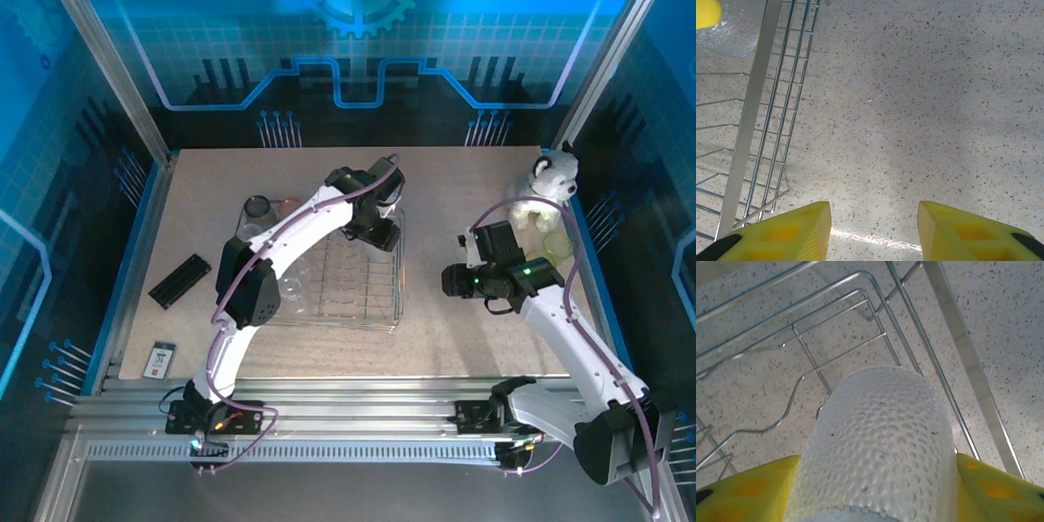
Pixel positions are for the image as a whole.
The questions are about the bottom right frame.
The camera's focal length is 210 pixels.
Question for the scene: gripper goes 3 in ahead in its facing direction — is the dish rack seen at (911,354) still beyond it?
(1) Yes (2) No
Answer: 1
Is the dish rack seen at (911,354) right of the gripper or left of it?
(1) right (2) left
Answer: 1
